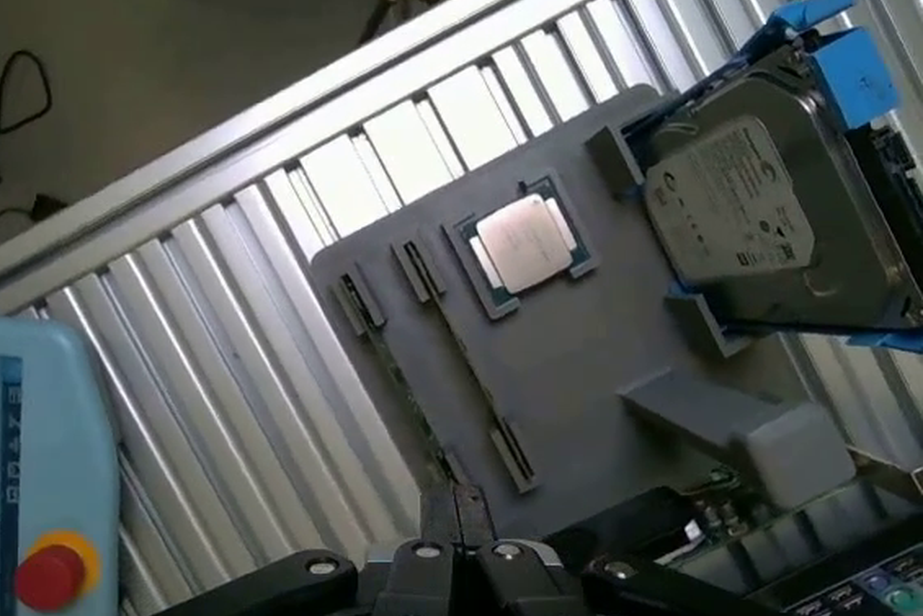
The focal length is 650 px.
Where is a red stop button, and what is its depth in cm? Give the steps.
Location: (49, 577)
Opposite edges: (49, 546), (49, 611)
Size in the image = 611 - 546 = 65 px
True size ≈ 3.1 cm
Distance from the camera = focal length × true size / size in the image = 650 × 3.1 / 65 = 31.0 cm
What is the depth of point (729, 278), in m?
0.29
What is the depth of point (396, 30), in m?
0.35
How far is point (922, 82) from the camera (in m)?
0.35
